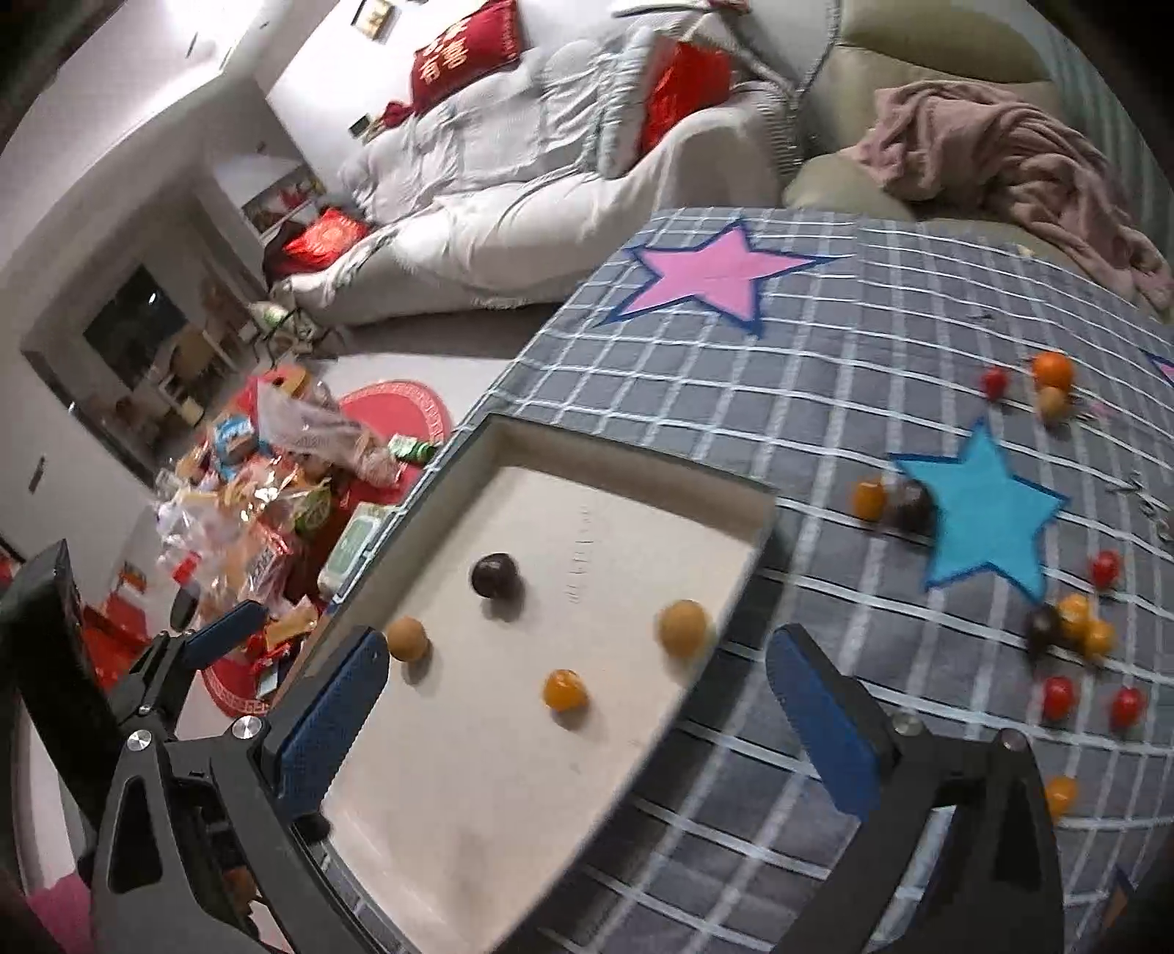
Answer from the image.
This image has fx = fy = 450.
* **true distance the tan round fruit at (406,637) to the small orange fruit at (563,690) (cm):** 10.4
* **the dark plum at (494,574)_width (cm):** 3.0
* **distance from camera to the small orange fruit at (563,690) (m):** 0.198
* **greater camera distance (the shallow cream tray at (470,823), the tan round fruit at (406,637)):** tan round fruit
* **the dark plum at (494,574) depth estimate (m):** 0.245
